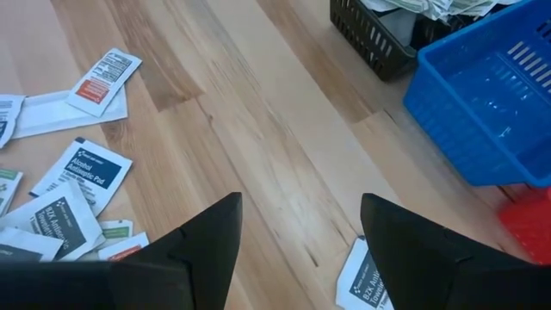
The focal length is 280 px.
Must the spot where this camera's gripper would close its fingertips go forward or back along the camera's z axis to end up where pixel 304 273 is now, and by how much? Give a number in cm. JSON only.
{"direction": "forward", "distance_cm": 7.9}

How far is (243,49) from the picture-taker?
10.06 inches

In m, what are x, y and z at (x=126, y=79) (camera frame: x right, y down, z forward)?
(-0.125, -0.064, 0.234)

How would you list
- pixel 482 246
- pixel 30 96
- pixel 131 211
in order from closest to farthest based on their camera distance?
pixel 482 246
pixel 131 211
pixel 30 96

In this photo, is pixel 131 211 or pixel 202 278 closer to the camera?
pixel 202 278

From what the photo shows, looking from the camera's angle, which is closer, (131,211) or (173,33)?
(131,211)

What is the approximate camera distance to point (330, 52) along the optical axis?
0.261 m

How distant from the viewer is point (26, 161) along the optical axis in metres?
0.202

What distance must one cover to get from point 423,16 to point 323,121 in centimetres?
12.4

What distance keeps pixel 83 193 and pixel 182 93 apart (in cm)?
10.5

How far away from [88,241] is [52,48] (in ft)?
0.578

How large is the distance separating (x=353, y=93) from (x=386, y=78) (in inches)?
1.23

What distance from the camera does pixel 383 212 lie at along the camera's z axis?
8.8 cm

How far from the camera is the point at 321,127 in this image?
0.231 meters

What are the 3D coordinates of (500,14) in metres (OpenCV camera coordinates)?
(0.170, -0.107, 0.209)

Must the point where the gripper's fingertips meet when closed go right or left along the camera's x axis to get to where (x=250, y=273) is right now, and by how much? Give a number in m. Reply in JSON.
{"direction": "left", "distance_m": 0.028}

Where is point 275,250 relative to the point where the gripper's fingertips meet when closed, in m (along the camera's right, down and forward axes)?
(-0.011, 0.046, 0.083)

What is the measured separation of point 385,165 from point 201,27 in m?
0.206

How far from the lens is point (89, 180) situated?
200 millimetres

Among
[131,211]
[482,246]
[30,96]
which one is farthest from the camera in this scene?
[30,96]

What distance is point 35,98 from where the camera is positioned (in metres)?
0.222

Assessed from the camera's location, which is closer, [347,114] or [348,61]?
[347,114]

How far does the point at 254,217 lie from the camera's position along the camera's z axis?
200mm

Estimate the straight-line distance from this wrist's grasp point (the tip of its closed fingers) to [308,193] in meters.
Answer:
0.101

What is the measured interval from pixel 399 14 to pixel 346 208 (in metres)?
0.161

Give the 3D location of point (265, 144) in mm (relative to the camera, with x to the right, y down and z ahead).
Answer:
(-8, -9, 222)

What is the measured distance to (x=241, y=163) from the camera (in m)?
0.214
